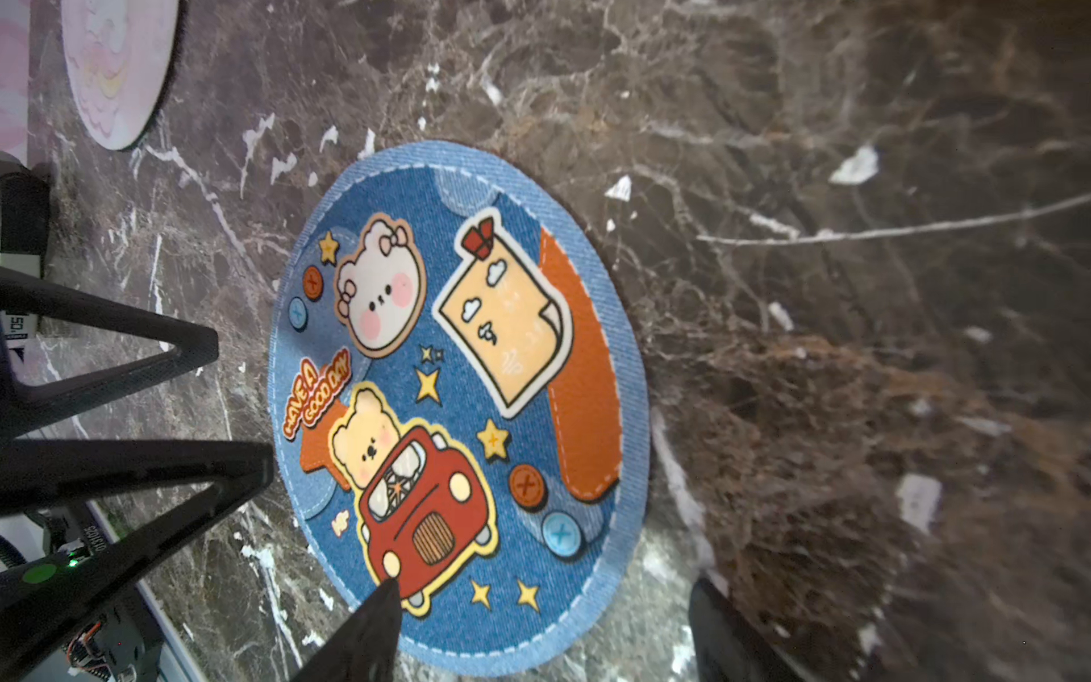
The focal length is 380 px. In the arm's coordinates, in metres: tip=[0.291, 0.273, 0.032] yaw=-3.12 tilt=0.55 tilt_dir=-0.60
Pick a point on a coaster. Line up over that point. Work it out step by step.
Coaster: pixel (460, 391)
Spot straight below the gripper: (591, 512)
Gap right in the picture ≈ -0.048 m
Gap up in the picture ≈ 0.028 m
Picture right, in the arm's axes = (cos(yaw), sin(yaw)) = (cos(-3.12), sin(-3.12)) = (-1.000, -0.022)
Picture up, in the arm's axes = (-sin(yaw), cos(yaw)) = (0.022, -1.000)
Move = gap right × picture right + gap up × picture up = -0.048 × (-1.000, -0.022) + 0.028 × (0.022, -1.000) = (0.049, -0.027) m
New position = tip + move = (0.291, 0.273) + (0.049, -0.027) = (0.340, 0.246) m
Distance to move = √(0.049² + (-0.027)²) = 0.056 m
Already lined up (within 0.02 m)? 0.056 ≥ 0.02, so no
